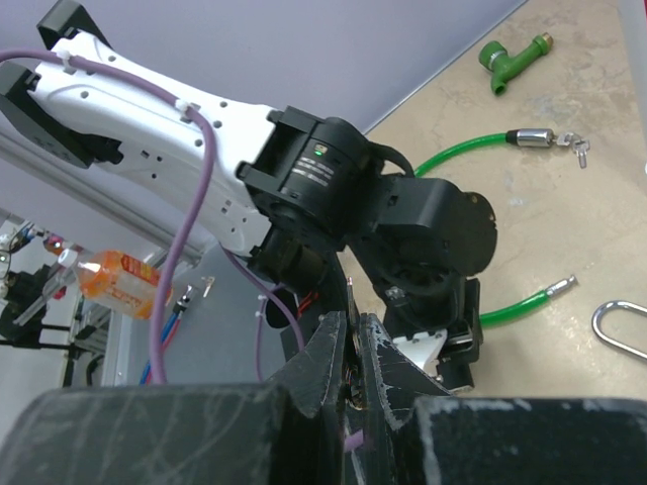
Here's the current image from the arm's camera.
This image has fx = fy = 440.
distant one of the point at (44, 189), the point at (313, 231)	the point at (44, 189)
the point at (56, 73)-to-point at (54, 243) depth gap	114.1 cm
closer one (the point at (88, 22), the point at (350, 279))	the point at (88, 22)
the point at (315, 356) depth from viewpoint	9.9 cm
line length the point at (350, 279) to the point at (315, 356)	52.7 cm
